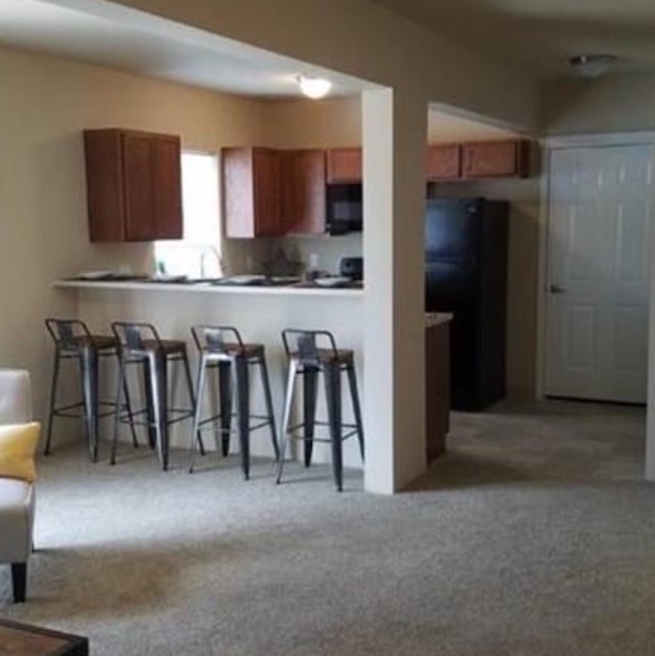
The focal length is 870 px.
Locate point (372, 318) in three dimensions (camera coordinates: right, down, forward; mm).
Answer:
(242, -52, 4649)

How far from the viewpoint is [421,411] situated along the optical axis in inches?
197

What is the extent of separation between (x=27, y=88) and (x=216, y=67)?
4.08ft

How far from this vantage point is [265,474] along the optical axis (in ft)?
16.6

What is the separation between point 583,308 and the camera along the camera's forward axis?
6.98 meters

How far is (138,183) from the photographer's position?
19.3 feet

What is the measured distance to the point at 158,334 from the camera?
556 cm

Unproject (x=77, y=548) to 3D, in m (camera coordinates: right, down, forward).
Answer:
(-1.12, 0.98, 3.95)

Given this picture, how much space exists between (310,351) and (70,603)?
1906mm

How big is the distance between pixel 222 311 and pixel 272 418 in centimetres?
75

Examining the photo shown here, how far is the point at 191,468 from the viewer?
5.15 m

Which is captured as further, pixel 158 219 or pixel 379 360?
pixel 158 219

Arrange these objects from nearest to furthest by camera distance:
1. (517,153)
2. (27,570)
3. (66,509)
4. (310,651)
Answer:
(310,651), (27,570), (66,509), (517,153)

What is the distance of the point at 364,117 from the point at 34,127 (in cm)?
222

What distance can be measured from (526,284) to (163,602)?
463 centimetres

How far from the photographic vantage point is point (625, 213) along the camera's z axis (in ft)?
22.1

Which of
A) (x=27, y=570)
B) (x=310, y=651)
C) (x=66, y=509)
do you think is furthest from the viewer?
(x=66, y=509)

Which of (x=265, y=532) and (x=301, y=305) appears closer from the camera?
(x=265, y=532)

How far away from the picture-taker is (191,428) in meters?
5.57

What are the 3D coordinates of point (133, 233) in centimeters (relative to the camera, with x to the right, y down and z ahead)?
(-130, -64, 588)

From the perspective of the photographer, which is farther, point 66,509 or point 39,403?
point 39,403

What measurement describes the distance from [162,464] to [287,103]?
3.85 m

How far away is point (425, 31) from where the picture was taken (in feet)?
15.8
